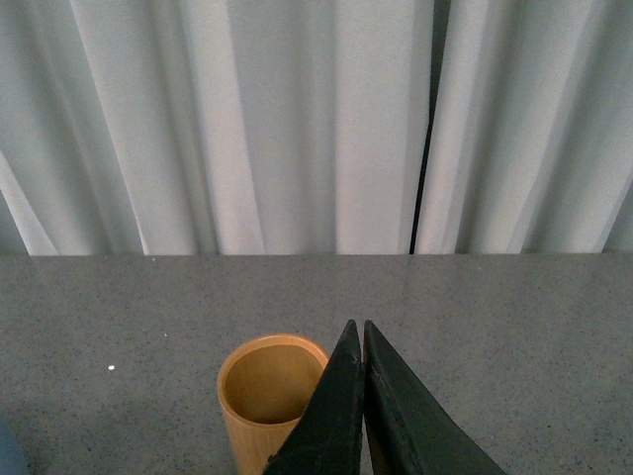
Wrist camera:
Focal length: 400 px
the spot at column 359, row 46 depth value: 47.5 centimeters.
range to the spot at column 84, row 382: 43.5 centimeters.
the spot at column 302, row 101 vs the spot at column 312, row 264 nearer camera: The spot at column 302, row 101.
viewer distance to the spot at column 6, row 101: 51.1 centimeters.
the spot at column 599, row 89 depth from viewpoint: 54.2 centimeters.
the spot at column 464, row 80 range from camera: 49.1 centimeters.
